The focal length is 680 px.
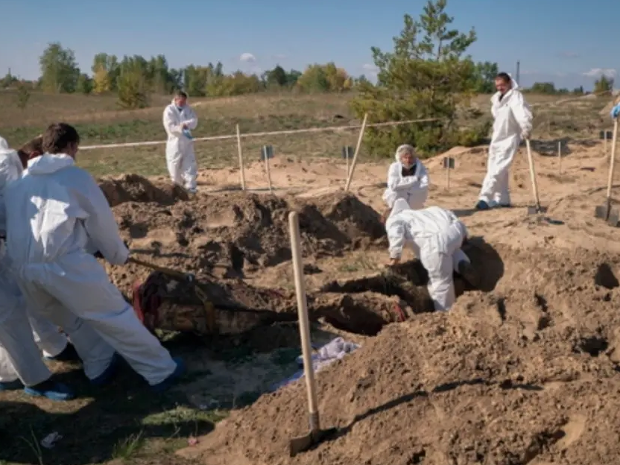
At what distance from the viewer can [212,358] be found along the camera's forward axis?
500 cm

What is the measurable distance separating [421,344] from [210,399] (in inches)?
55.6

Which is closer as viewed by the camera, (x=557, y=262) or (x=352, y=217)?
(x=557, y=262)

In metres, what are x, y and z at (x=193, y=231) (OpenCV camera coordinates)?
(-1.31, -0.01, 7.63)

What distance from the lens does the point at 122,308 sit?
4292 millimetres

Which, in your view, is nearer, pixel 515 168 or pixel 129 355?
pixel 129 355

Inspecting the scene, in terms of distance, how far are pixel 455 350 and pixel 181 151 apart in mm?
8895

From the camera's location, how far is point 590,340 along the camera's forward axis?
13.9ft

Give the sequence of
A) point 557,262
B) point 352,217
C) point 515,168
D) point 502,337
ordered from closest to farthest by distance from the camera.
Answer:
point 502,337, point 557,262, point 352,217, point 515,168

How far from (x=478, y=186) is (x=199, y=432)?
369 inches

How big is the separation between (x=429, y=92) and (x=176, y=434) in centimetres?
1274

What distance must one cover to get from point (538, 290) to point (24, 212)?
356 centimetres

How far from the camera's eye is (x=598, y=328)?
437 centimetres

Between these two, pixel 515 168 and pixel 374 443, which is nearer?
pixel 374 443

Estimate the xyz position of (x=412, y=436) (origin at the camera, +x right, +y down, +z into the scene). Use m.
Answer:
(0.50, 1.00, 3.34)

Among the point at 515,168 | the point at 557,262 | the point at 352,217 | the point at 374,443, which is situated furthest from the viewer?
the point at 515,168

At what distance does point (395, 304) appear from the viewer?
599 cm

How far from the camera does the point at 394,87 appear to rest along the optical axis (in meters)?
15.9

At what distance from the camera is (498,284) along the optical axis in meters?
6.53

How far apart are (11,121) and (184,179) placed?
3430cm

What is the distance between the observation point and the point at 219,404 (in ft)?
14.2

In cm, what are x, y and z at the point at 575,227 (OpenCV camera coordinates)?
(314, -6, 800)

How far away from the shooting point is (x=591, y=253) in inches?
225
